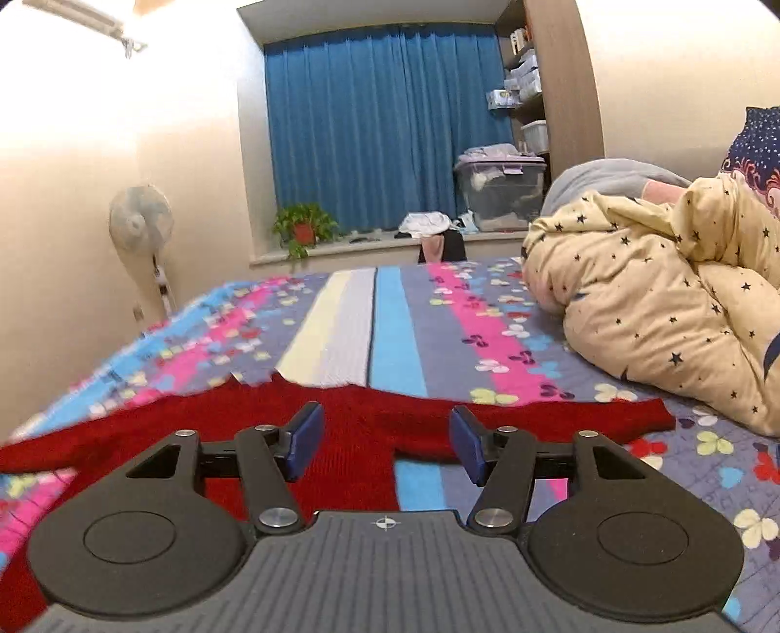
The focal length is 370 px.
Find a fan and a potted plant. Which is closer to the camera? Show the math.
Fan: pixel (139, 218), depth: about 163.1 cm
Potted plant: pixel (304, 225), depth: about 220.0 cm
Depths: 163.1 < 220.0
Answer: fan
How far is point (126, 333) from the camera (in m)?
1.805
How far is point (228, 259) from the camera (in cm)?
206.6
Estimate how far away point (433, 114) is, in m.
2.322
